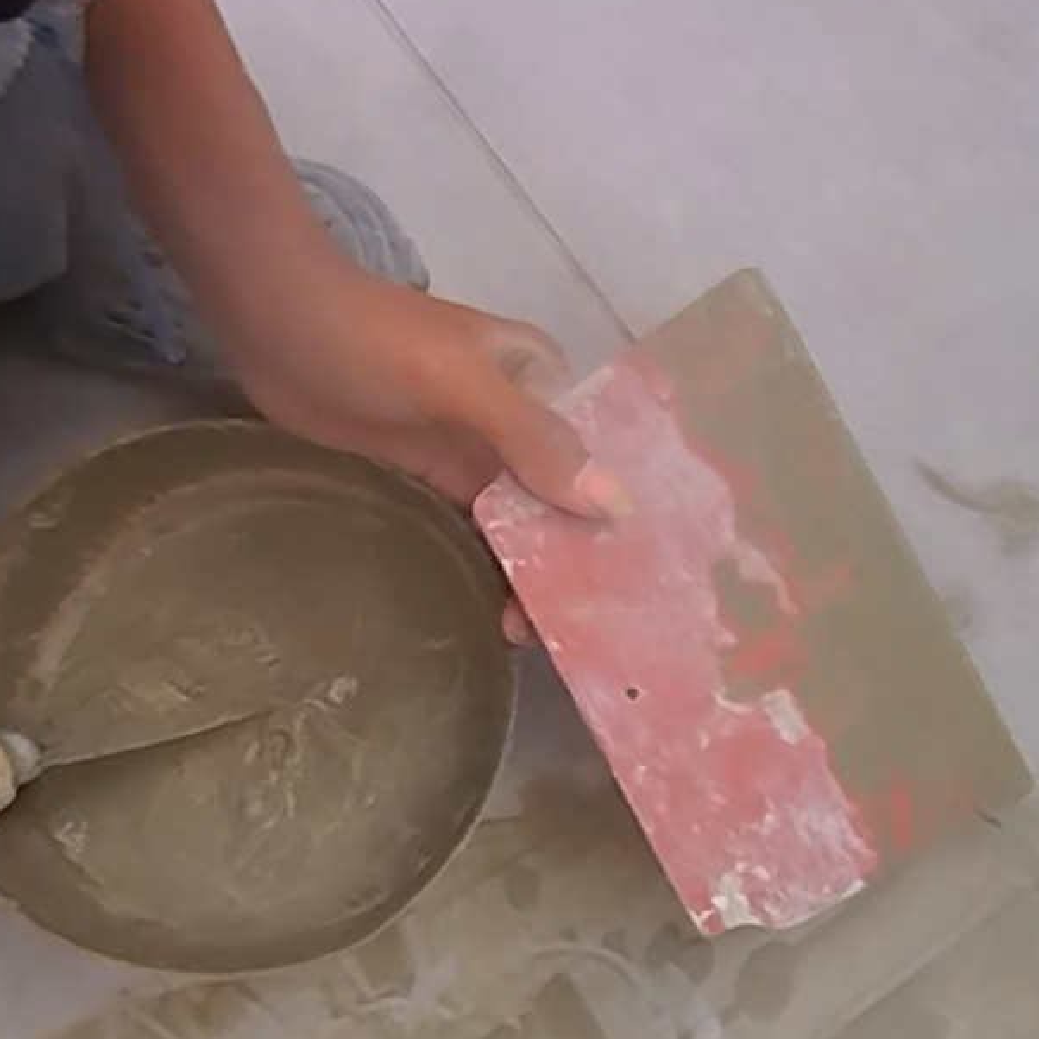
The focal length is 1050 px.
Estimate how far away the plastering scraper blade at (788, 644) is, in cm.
35.0
